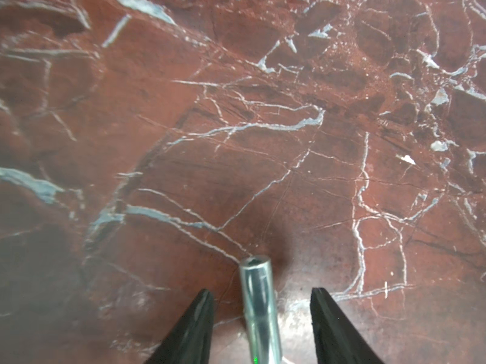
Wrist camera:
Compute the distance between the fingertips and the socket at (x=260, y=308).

1.0 cm

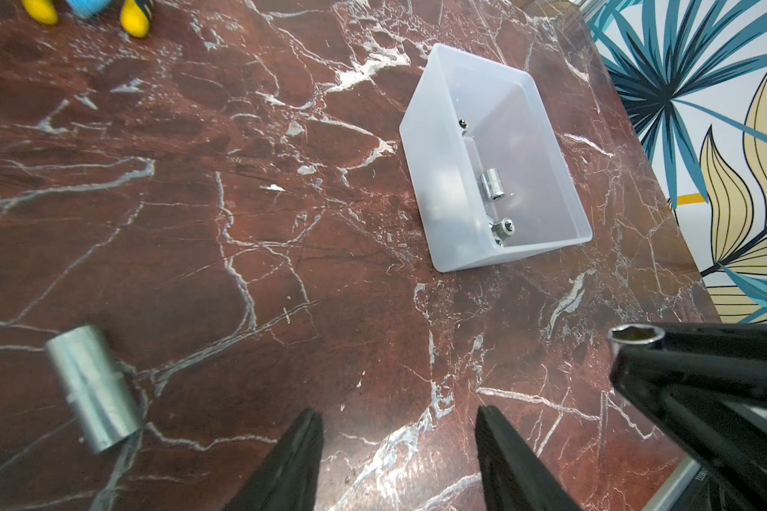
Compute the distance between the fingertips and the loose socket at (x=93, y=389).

12.7 cm

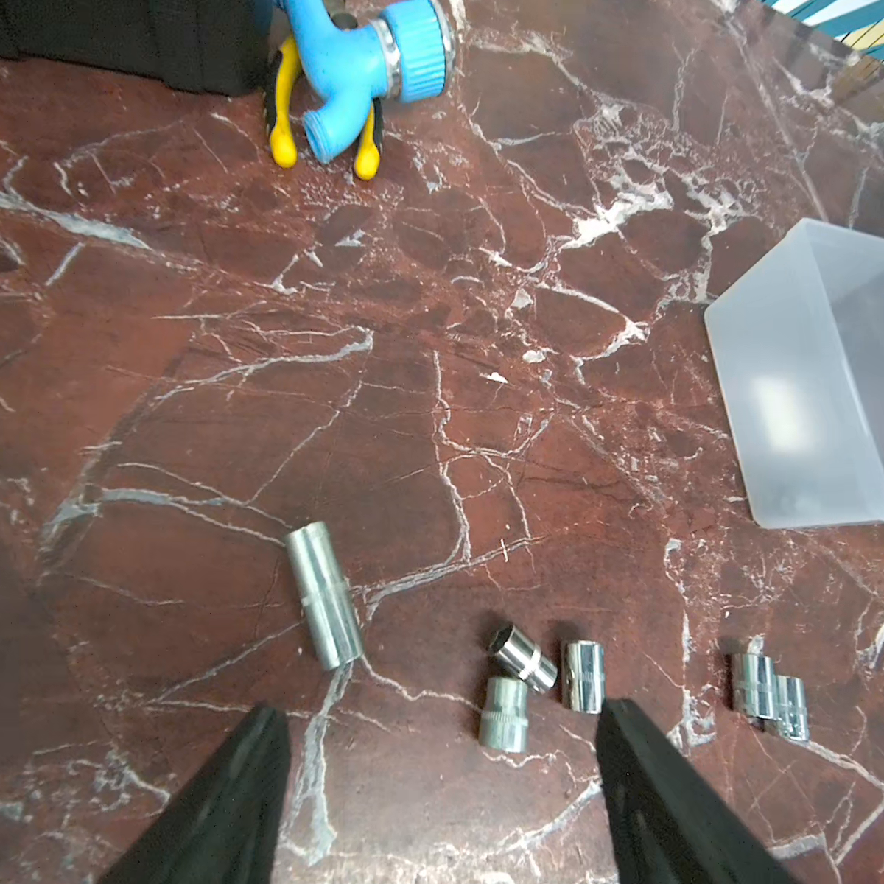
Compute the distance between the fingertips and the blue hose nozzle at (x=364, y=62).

25.3 cm

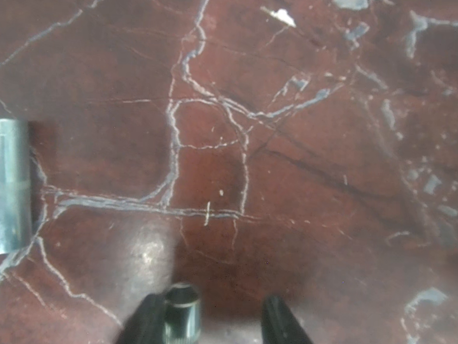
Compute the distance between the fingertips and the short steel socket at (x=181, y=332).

2.1 cm

